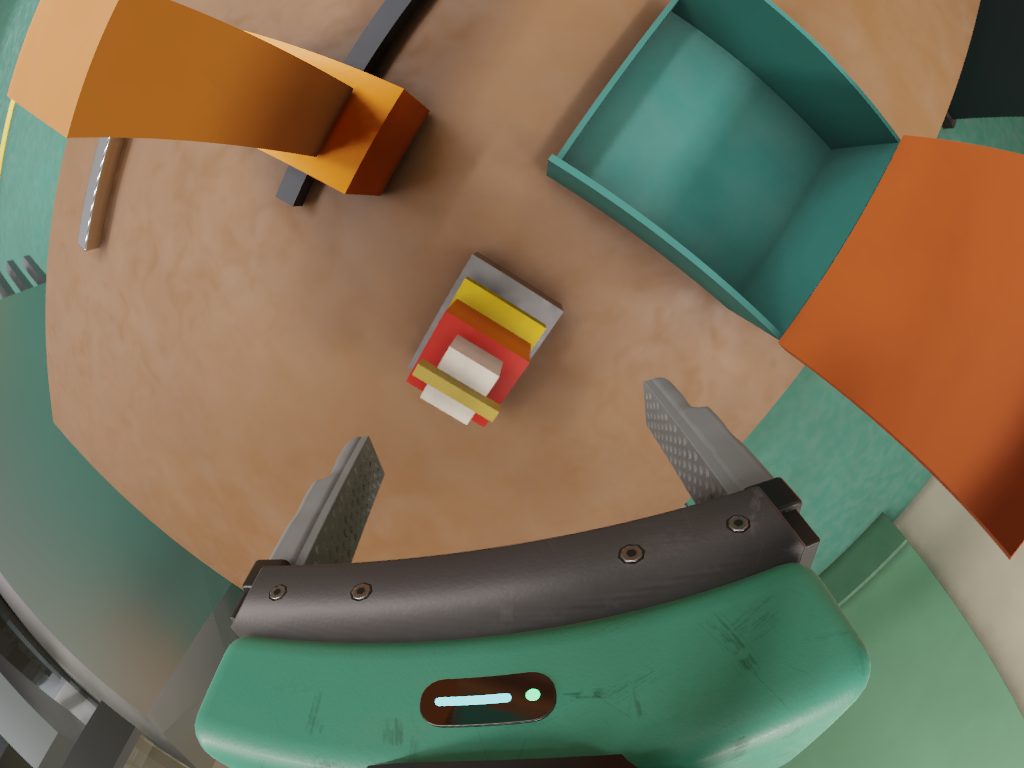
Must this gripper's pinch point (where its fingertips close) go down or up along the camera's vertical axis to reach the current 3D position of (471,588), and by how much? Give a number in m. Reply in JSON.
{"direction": "down", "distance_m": 0.017}

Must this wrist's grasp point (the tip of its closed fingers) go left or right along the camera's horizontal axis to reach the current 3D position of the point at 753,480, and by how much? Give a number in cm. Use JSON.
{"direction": "right", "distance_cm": 6.2}

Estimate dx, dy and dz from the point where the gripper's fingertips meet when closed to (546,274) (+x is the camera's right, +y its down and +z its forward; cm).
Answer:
(2.2, -8.3, 7.8)

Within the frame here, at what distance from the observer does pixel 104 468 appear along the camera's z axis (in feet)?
1.18

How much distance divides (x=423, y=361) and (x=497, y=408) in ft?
0.13

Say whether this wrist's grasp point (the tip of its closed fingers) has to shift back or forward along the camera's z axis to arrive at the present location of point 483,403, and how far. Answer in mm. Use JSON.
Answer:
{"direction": "forward", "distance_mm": 22}

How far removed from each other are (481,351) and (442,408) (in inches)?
1.30

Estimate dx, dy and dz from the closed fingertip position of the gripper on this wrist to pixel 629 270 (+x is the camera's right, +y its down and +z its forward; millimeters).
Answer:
(72, -86, 73)

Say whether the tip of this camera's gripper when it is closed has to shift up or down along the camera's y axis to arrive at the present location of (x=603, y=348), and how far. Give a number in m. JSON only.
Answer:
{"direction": "up", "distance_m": 0.041}

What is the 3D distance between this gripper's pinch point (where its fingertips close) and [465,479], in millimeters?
153

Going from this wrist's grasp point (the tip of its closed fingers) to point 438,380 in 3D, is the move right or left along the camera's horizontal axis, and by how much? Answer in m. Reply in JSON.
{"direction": "left", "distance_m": 0.031}

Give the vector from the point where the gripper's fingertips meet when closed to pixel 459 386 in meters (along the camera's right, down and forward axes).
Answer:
(-0.022, -0.017, 0.022)

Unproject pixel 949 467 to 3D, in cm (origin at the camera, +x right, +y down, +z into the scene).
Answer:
(13.9, 2.7, 7.8)

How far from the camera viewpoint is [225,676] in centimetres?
4.9

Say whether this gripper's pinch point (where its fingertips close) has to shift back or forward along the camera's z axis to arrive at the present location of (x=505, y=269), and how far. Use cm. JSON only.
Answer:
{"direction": "forward", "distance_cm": 7.6}

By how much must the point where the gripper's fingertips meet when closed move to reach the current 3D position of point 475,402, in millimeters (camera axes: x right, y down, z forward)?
(-15, -10, 22)

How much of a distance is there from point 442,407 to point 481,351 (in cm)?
3.3

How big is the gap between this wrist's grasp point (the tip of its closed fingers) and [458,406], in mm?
40

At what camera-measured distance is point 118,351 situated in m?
0.29

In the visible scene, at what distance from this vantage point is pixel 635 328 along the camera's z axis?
0.25 metres
